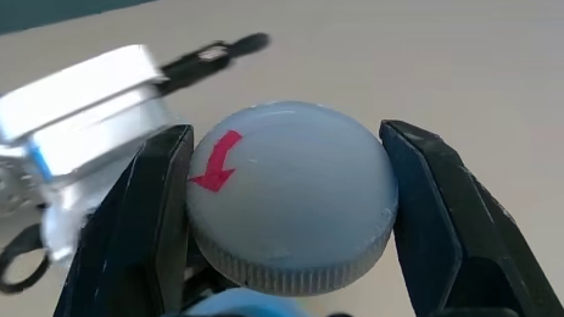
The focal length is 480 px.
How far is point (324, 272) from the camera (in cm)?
10.2
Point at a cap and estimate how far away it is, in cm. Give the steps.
Position in the image: (292, 194)
Edges: (186, 199), (397, 199)
Size in pixels = 397 - 186 = 211 px
Real size ≈ 5.0 cm
Depth = focal length · real size / size in pixels = 480 · 5.0 / 211 = 11.4 cm
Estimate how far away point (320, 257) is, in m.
0.103
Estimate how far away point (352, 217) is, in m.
0.108
